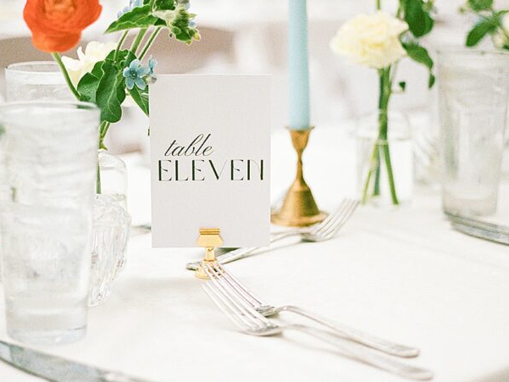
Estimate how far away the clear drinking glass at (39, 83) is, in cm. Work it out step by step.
Edge pixels: (4, 96), (74, 96)
Real size: about 7.0 cm
Apparent size = 74 - 4 = 70 px
Focal length: about 860 px
Distance from the camera = focal length * real size / apparent size = 860 * 7.0 / 70 = 86.0 cm
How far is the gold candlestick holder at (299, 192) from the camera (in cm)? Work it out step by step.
Edge pixels: (291, 129), (307, 227)
Real size: about 11.8 cm
Apparent size = sqrt((307 - 291)^2 + (227 - 129)^2) = 99 px
Distance from the camera = focal length * real size / apparent size = 860 * 11.8 / 99 = 102.5 cm
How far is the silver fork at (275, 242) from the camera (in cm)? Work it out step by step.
Edge pixels: (188, 270), (359, 201)
Real size: about 20.7 cm
Apparent size = sqrt((359 - 188)^2 + (270 - 201)^2) = 184 px
Distance from the camera = focal length * real size / apparent size = 860 * 20.7 / 184 = 96.8 cm
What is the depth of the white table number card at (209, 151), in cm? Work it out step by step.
Edge pixels: (222, 74), (222, 248)
Real size: about 17.1 cm
Apparent size = 248 - 74 = 174 px
Distance from the camera = focal length * real size / apparent size = 860 * 17.1 / 174 = 84.5 cm
